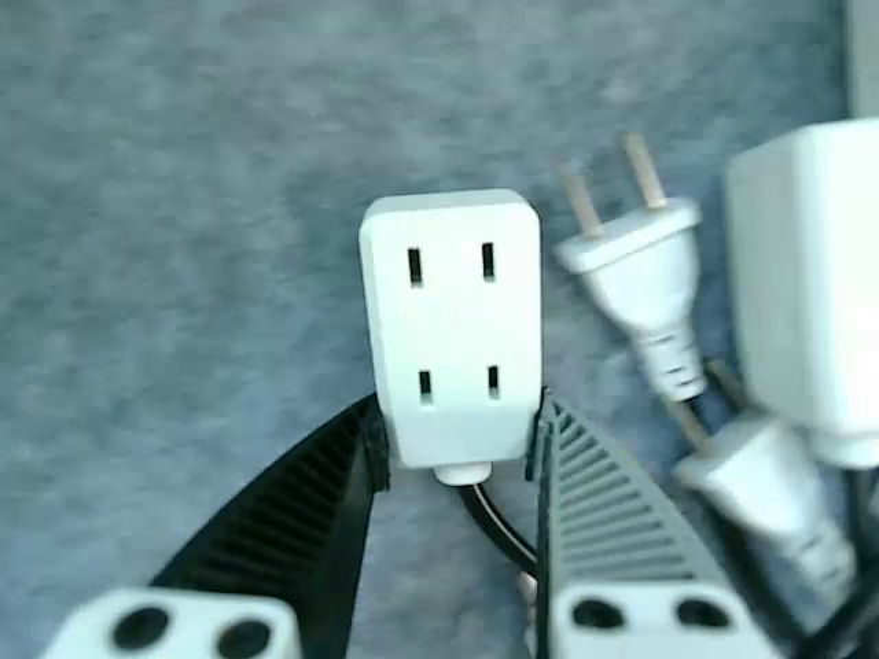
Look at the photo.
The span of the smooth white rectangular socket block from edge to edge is 1.3 inches.
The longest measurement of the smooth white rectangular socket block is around 2.4 inches.
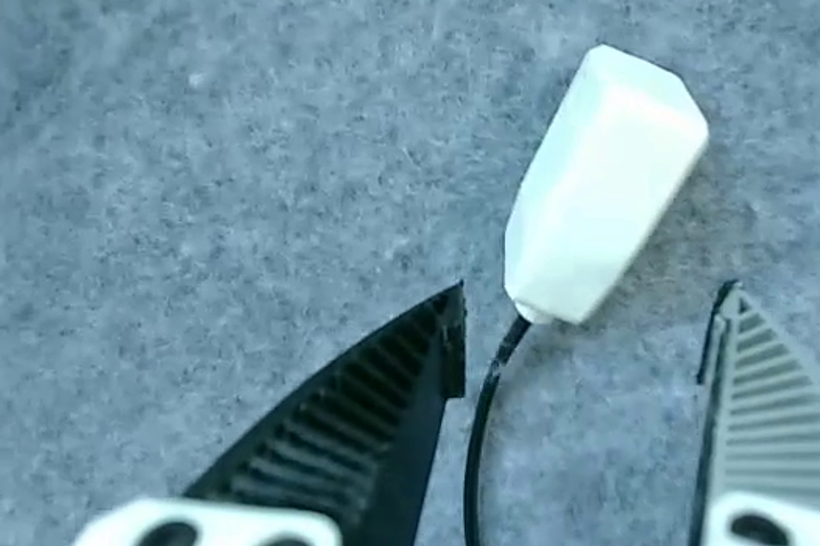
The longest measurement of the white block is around 2.3 inches.
